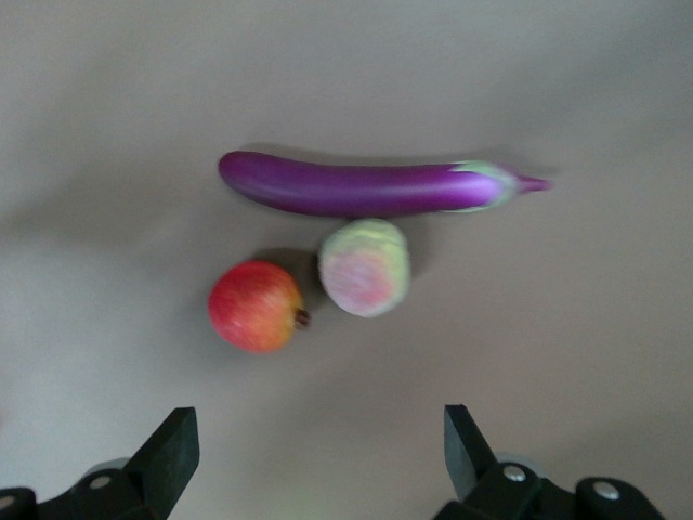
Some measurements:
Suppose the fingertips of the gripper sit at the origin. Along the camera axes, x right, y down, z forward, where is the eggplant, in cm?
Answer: (2.5, -11.5, 14.9)
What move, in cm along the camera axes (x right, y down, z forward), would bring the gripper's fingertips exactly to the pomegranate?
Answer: (-6.4, -2.3, 17.1)
